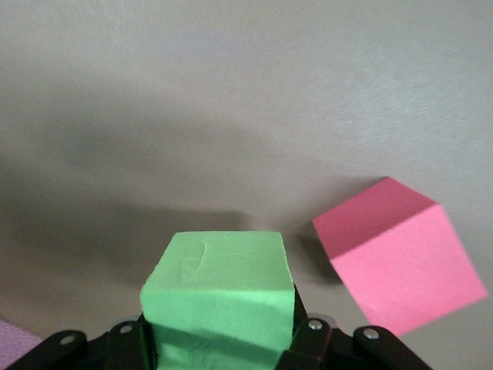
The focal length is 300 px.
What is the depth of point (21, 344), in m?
0.23
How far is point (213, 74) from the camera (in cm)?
18.8
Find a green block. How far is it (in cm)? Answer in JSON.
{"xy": [218, 293], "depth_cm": 11.2}
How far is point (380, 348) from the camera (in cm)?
9.7
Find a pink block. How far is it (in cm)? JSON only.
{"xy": [393, 246], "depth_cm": 14.8}
